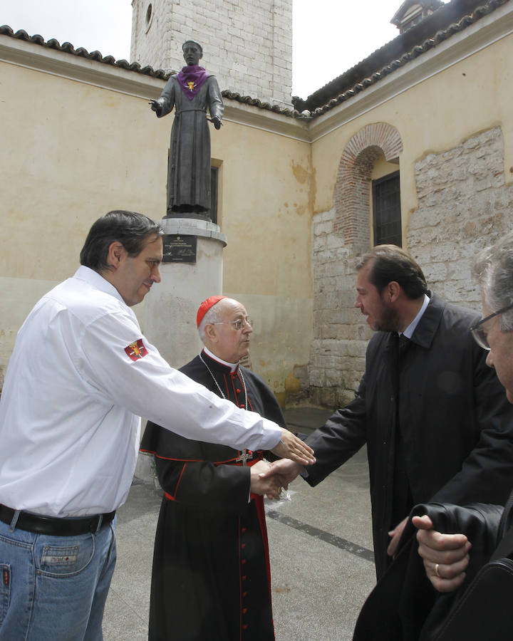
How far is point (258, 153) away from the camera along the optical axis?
10477 millimetres

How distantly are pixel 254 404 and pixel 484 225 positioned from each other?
6.55m

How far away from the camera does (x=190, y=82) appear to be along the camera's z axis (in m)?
5.73

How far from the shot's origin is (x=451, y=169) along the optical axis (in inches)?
314

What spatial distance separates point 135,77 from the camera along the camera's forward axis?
353 inches

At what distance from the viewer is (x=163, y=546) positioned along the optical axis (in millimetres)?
2066

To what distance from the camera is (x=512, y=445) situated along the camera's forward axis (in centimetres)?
175

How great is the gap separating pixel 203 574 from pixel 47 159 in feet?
27.5

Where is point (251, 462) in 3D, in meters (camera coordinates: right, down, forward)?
(-0.03, 0.69, 2.26)

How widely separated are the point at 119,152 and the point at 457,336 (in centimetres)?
847

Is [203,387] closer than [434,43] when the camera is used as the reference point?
Yes

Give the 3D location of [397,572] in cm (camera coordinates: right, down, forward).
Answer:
(37, 66, 123)

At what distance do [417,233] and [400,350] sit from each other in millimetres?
6926

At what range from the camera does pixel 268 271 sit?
34.3 feet

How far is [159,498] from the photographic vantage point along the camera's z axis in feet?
15.0

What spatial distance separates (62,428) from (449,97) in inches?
346

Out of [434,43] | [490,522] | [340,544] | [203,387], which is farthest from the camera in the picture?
[434,43]

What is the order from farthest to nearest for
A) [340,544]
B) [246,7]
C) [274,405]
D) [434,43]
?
[246,7], [434,43], [340,544], [274,405]

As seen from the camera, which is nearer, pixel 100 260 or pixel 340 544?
pixel 100 260

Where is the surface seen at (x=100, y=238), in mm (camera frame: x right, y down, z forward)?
(-570, -297, 1700)

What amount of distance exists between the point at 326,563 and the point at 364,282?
2.24 m

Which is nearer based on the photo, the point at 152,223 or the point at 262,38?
the point at 152,223

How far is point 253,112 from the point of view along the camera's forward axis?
10.2m
